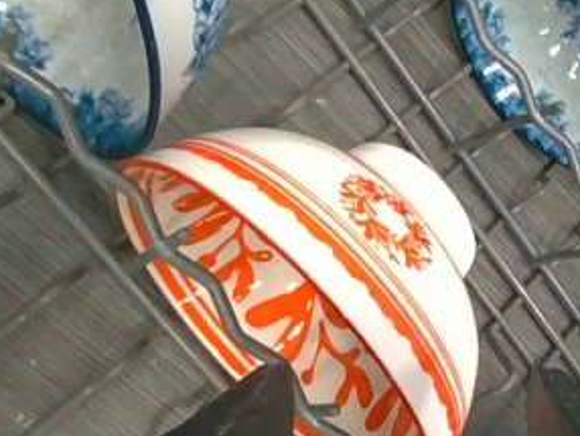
nearer item, point (x=175, y=236) vs the orange-red bowl at (x=329, y=278) ... The orange-red bowl at (x=329, y=278).
nearer item, point (x=53, y=41) vs point (x=169, y=165) ... Point (x=169, y=165).
nearer item, point (x=443, y=222) vs point (x=240, y=236) ... Point (x=443, y=222).
